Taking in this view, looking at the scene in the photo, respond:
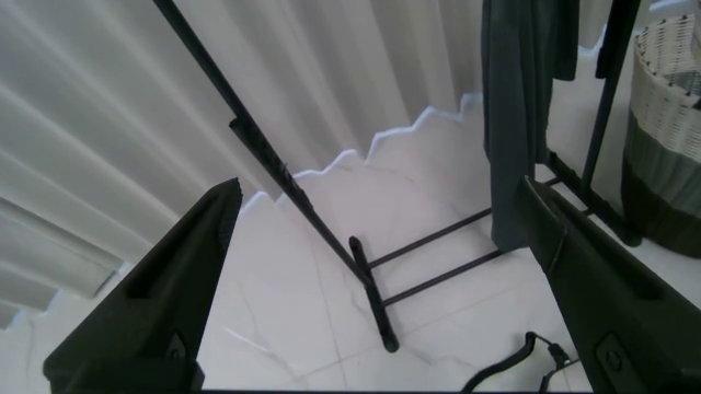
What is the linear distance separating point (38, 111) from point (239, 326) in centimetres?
90.8

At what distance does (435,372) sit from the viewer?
92.9cm

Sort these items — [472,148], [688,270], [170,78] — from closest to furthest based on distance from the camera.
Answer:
[688,270], [170,78], [472,148]

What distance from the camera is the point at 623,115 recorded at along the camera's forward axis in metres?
1.176

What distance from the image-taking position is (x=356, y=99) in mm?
1348

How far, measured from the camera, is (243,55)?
1.112 m

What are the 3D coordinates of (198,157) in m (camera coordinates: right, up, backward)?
(-0.564, 0.164, -1.335)

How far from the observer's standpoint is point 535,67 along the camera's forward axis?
603 mm

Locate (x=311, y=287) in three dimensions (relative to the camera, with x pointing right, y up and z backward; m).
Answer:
(-0.124, -0.297, -1.212)

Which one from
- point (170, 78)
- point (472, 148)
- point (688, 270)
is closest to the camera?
point (688, 270)

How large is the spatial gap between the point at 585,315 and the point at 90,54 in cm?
128.1

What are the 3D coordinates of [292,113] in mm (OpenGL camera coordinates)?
(-203, 322, -1309)

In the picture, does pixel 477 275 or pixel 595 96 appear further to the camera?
pixel 595 96

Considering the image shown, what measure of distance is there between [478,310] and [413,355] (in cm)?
21.8

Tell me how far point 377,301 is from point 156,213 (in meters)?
0.976

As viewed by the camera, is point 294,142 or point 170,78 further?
point 294,142

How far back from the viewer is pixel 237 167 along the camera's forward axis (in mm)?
1395

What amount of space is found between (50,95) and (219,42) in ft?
1.709

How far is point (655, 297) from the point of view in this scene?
0.435ft

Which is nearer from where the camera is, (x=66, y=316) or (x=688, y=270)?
(x=688, y=270)

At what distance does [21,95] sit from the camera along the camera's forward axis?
1004mm

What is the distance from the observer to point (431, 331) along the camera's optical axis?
99.6cm

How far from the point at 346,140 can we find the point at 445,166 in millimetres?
410
